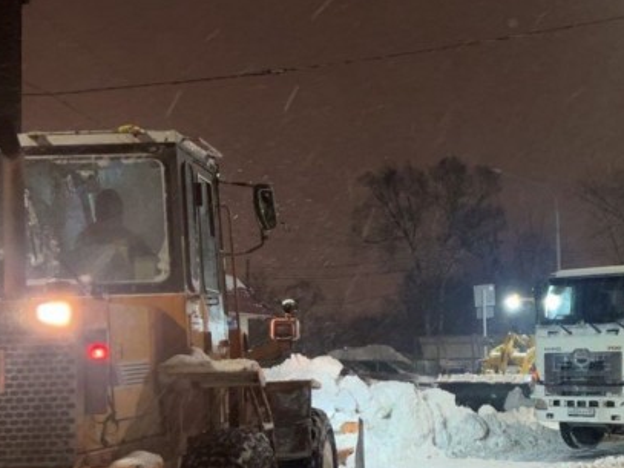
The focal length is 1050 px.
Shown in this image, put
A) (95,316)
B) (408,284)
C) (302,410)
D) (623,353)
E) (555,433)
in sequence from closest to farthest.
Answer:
1. (95,316)
2. (302,410)
3. (623,353)
4. (555,433)
5. (408,284)

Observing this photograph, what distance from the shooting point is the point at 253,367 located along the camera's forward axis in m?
6.87

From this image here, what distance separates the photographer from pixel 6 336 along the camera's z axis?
5.95 metres

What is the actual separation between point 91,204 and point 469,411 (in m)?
11.9

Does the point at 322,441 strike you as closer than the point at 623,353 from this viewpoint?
Yes

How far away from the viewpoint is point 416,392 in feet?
58.7

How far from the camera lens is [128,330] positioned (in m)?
6.26

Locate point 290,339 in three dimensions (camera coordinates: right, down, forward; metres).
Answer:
(-0.17, 0.86, 8.45)

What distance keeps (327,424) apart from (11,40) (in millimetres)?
24251

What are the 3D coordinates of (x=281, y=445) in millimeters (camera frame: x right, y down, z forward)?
(-244, 1683, 8297)

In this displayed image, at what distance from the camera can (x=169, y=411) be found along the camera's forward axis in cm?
672

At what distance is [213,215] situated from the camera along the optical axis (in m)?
7.78

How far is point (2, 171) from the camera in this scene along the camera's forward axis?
6.38 meters

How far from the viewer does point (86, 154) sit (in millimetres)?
7151

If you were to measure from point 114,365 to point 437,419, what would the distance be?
1172cm

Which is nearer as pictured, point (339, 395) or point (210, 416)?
point (210, 416)

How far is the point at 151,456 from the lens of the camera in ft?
19.9

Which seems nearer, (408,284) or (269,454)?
(269,454)

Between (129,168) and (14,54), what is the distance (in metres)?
25.0

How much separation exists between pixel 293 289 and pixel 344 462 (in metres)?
64.3

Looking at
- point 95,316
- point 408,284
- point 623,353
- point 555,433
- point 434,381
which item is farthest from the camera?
point 408,284

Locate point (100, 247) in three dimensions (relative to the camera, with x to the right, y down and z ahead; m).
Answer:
(-1.42, 0.09, 7.04)

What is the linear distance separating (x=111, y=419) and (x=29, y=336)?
677 millimetres
